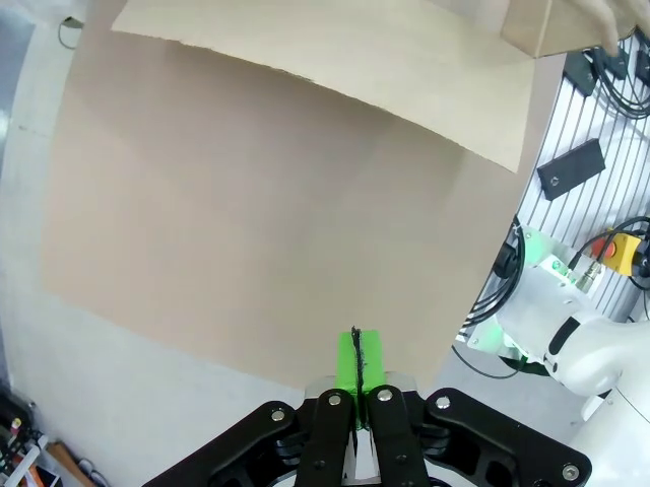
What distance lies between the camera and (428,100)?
243mm

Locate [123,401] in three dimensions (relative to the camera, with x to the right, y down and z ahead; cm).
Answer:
(-98.8, 76.7, 153.3)

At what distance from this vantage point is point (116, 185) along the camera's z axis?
401 mm

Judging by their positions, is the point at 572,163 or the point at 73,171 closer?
the point at 73,171

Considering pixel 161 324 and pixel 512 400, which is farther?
pixel 512 400

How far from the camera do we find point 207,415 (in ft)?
5.034

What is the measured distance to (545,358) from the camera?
437 mm

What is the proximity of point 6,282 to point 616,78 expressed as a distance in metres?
2.413

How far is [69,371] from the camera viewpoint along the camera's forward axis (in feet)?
4.930

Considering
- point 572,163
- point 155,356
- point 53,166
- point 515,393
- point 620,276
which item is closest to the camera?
point 53,166

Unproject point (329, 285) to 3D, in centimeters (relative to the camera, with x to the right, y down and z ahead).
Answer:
(0.9, 4.6, 43.7)

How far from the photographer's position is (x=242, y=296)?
17.39 inches

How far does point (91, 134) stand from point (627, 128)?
89.2 cm

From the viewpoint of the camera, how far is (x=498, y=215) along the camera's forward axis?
0.412 m

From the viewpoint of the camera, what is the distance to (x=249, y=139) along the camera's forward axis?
1.273 ft

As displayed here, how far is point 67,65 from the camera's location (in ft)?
3.686

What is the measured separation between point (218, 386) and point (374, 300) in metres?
1.276

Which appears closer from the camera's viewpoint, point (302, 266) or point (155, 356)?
point (302, 266)

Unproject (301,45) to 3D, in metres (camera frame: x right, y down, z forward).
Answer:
(-0.015, -0.146, 0.238)

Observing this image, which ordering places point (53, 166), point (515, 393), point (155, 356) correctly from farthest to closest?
point (155, 356) > point (515, 393) > point (53, 166)

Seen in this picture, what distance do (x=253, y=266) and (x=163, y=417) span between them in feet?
5.081

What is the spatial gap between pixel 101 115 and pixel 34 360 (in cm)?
189.8

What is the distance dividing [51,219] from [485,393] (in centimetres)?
150.9
